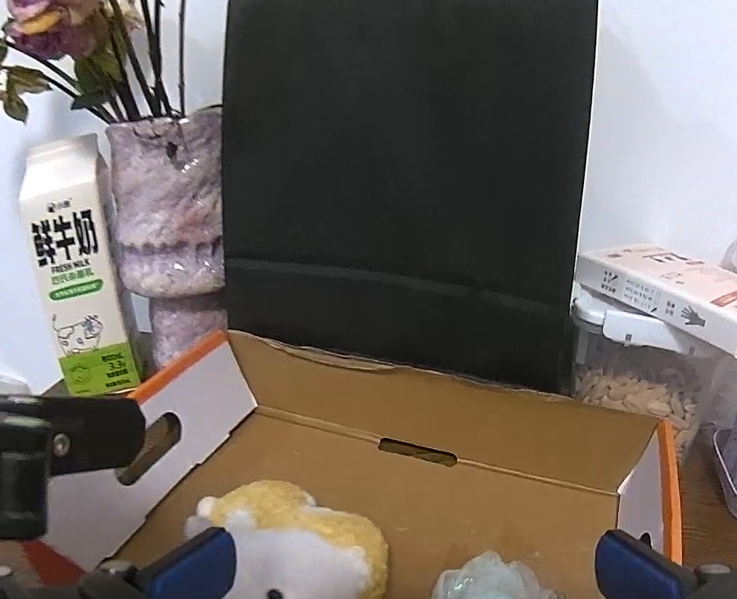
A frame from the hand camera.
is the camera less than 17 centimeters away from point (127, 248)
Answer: No.
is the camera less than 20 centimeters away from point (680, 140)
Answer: No.
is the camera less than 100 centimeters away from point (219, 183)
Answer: Yes.
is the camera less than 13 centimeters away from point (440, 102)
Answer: No.
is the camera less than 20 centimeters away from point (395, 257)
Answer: No.
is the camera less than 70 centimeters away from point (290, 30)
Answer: Yes.
